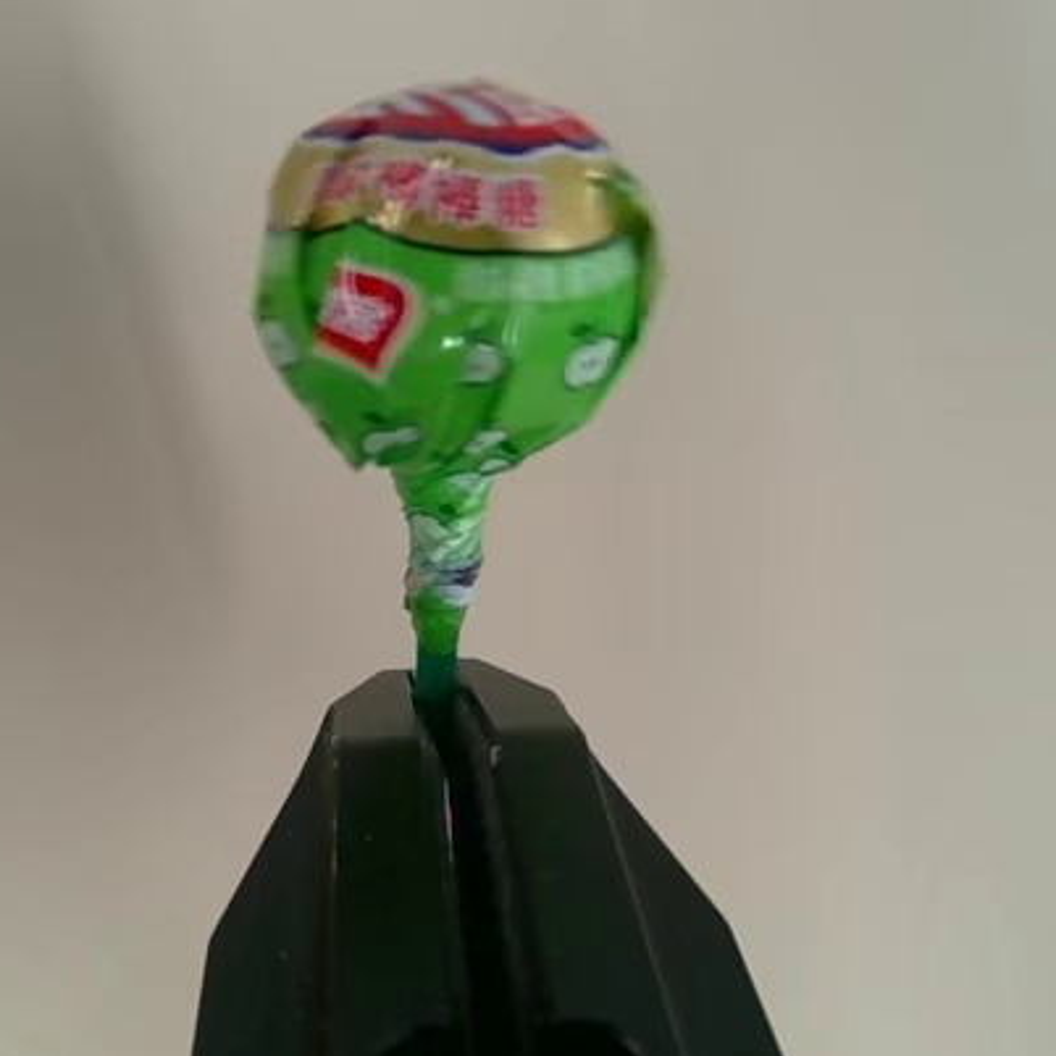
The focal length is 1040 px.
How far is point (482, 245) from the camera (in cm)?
7.7
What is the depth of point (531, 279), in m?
0.077
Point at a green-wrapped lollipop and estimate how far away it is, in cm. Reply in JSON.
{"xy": [461, 279], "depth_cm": 7.7}
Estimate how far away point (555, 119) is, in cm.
8.4
